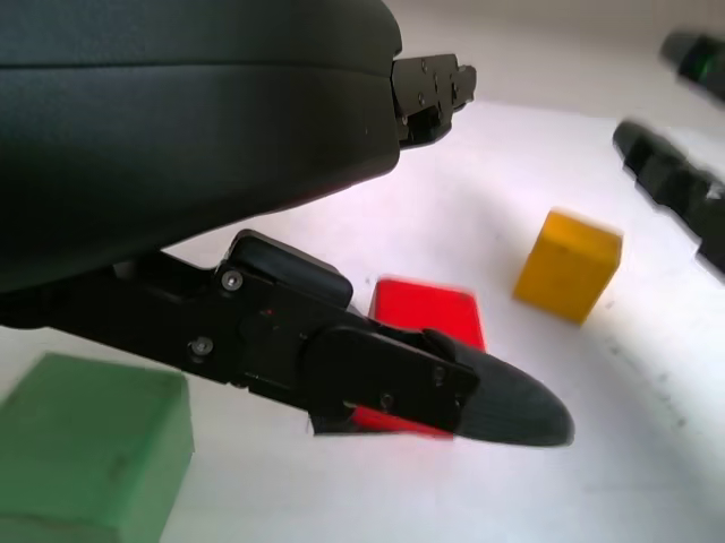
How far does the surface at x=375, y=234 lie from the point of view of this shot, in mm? 298 millimetres.
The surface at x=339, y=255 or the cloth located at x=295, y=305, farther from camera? Not in this picture.
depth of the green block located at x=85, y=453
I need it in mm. 109 millimetres.
